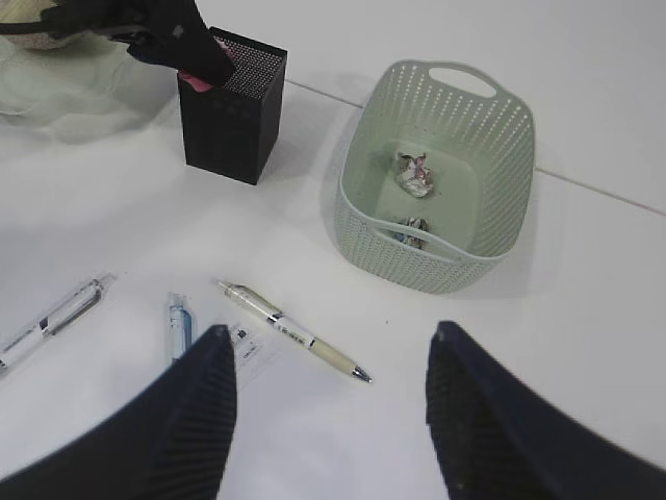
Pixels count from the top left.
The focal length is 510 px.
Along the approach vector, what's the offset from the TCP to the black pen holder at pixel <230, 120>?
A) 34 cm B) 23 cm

A

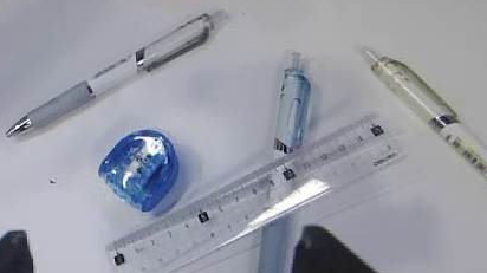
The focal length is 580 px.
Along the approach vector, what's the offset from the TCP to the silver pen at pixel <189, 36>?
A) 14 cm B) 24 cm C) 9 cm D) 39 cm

B

